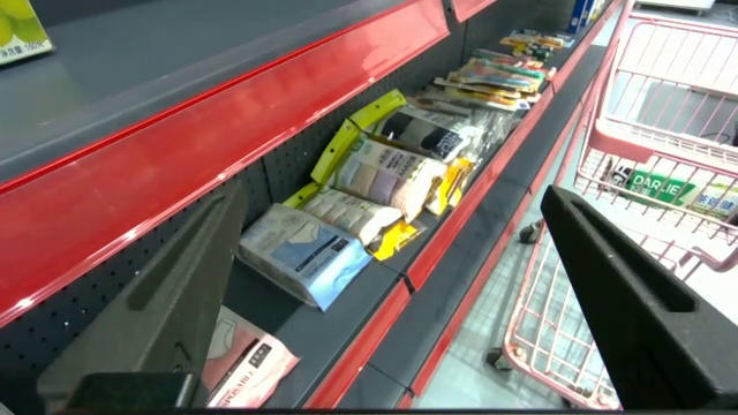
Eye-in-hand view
(1) Distance, the spot at column 498, row 324 to the box at column 663, row 188 (metres)?
Solution: ~0.627 m
(2) What depth does the camera see the spot at column 326, row 301 at (metres)?
Solution: ~0.524 m
(3) Let me check the distance from the spot at column 263, row 234 to the spot at column 315, row 271. Report lengths in metres.
Solution: ~0.127 m
(4) Could you estimate how far the box at column 663, row 188 is from the camera (metres)?
Solution: ~0.525 m
